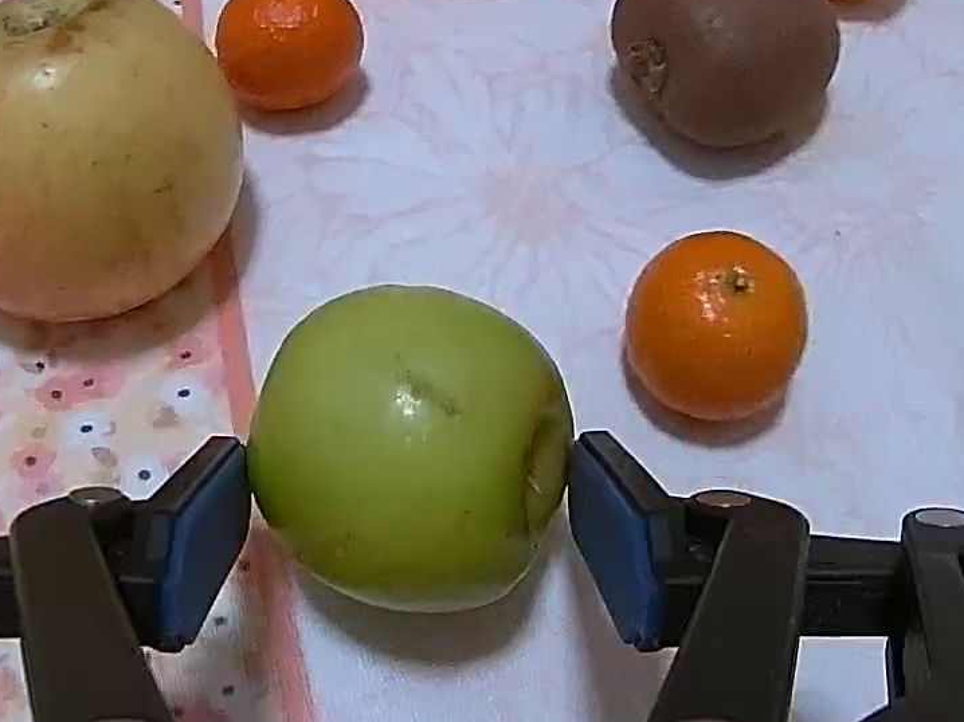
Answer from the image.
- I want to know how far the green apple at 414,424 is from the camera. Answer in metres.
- Close to 0.135m.
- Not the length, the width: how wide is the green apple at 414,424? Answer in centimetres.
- Somewhere near 4.7cm.
